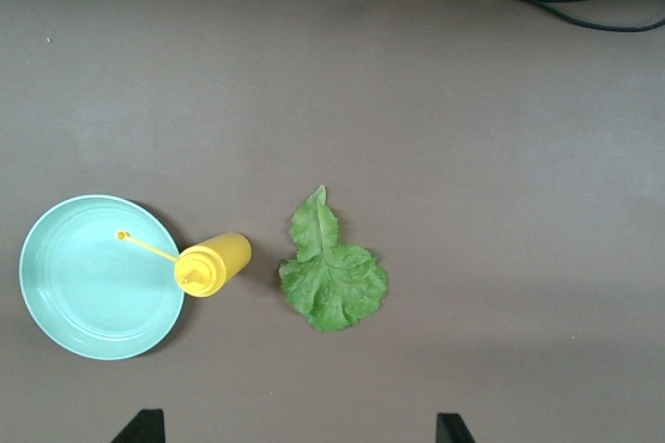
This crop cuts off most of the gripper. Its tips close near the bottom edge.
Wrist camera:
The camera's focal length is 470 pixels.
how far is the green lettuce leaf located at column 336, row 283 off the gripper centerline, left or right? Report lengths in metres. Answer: 0.016 m to the right
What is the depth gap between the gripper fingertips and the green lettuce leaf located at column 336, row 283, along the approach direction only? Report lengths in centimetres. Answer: about 39.1 cm
